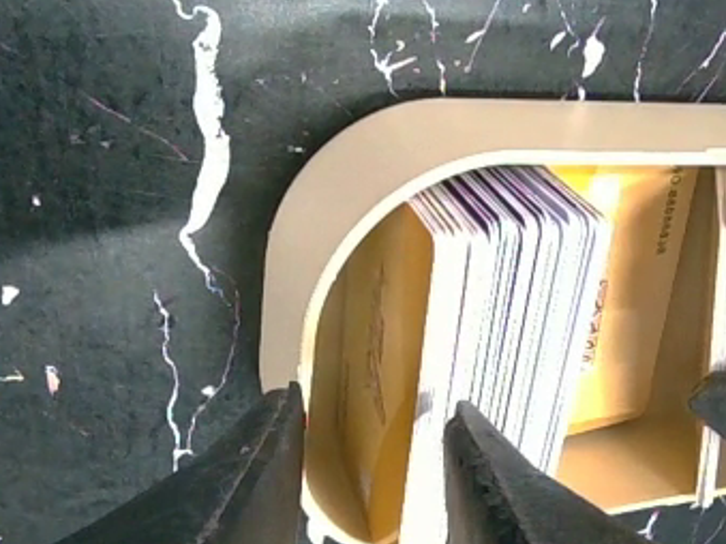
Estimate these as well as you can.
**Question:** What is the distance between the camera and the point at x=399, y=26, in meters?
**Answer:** 0.181 m

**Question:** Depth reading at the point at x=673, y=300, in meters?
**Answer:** 0.222 m

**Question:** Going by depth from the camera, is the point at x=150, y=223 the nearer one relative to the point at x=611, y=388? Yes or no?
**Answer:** Yes

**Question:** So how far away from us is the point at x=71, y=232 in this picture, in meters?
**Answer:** 0.178 m

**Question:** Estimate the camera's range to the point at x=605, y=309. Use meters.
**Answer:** 0.216 m

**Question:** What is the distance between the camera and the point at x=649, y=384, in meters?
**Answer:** 0.234 m

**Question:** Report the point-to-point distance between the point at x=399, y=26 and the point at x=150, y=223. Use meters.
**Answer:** 0.068 m

